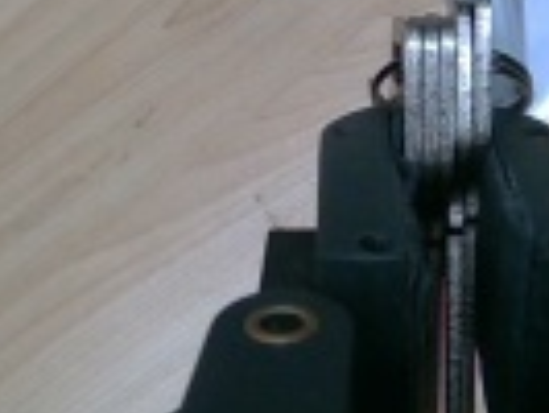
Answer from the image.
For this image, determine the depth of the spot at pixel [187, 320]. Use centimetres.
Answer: ~34.5 cm
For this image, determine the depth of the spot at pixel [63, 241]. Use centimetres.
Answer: ~36.3 cm
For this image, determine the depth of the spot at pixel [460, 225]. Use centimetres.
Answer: ~9.9 cm
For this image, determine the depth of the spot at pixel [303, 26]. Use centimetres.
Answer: ~34.5 cm
